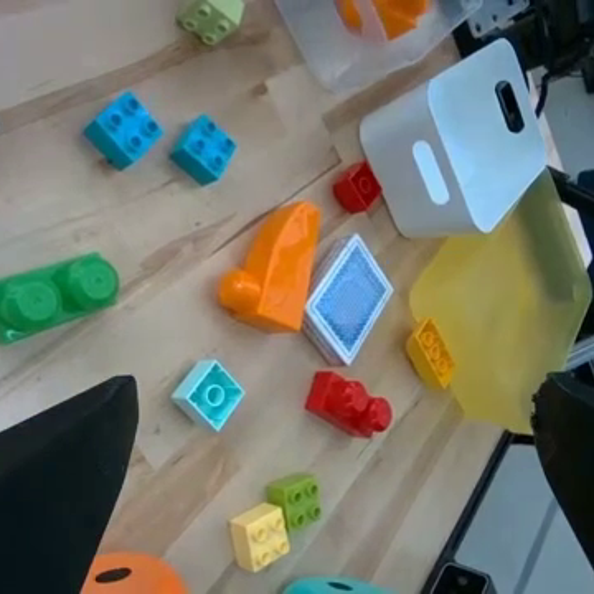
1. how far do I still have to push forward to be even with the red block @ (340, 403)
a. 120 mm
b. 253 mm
b.
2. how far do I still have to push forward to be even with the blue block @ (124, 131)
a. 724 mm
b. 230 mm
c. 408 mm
b.
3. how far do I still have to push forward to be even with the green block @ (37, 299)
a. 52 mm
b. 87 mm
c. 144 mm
c.
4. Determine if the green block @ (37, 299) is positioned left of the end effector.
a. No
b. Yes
b.
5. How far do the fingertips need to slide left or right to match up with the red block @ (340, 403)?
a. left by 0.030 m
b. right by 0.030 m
b.
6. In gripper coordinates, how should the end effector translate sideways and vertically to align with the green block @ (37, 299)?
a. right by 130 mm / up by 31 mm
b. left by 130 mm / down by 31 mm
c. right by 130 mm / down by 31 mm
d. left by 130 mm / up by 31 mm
b.
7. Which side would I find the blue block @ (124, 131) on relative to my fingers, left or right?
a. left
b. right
a.
